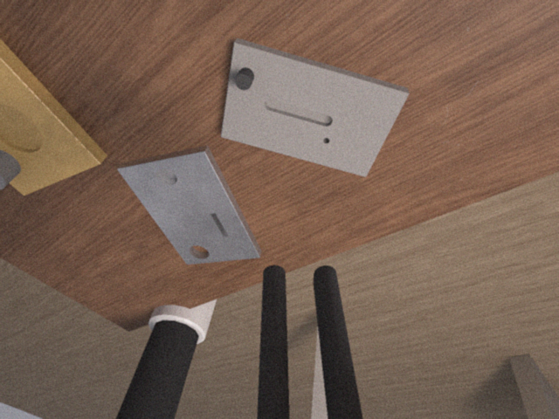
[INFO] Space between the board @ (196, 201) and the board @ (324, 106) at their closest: 23 millimetres
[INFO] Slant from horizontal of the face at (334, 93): 0 degrees
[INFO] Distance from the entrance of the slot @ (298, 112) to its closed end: 5 millimetres
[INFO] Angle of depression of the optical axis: 46 degrees
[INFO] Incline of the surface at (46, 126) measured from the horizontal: 0 degrees
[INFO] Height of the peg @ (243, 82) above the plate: 12 millimetres
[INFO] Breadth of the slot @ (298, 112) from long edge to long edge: 10 millimetres
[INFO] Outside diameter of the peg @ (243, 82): 13 millimetres
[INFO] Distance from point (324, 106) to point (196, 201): 168 millimetres
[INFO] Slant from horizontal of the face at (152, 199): 0 degrees
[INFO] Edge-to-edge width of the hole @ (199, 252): 25 millimetres
